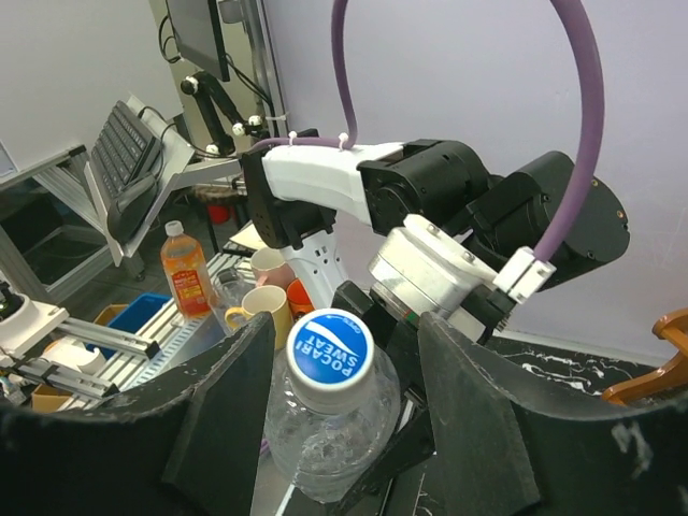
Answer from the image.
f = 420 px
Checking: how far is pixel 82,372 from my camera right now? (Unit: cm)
78.5 centimetres, roughly.
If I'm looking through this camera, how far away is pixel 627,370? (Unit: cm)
Estimated at 68.1 centimetres.
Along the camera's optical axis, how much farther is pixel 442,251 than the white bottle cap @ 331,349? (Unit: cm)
Depth difference is 4.4 centimetres.
